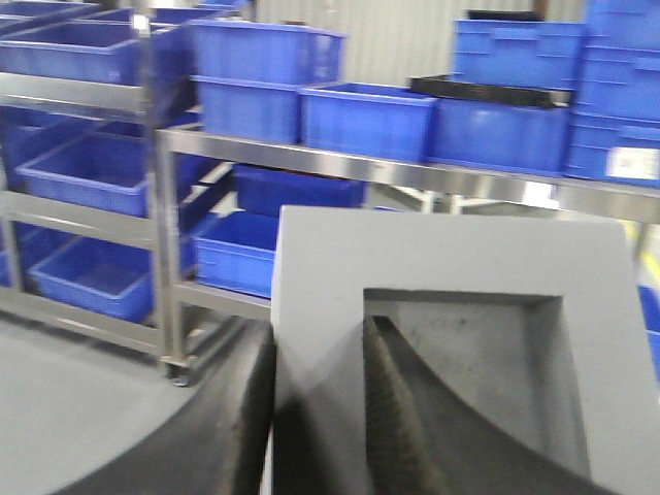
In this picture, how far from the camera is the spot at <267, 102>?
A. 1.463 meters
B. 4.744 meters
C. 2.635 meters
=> A. 1.463 meters
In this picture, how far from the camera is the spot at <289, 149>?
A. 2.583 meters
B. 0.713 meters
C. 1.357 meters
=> C. 1.357 meters
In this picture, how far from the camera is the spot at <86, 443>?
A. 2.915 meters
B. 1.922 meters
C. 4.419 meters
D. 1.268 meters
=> D. 1.268 meters
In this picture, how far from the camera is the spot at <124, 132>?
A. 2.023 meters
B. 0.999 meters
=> A. 2.023 meters
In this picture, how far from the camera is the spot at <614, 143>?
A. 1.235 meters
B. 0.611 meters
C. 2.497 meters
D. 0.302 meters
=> A. 1.235 meters
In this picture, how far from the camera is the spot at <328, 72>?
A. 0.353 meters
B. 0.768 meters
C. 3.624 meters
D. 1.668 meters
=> D. 1.668 meters
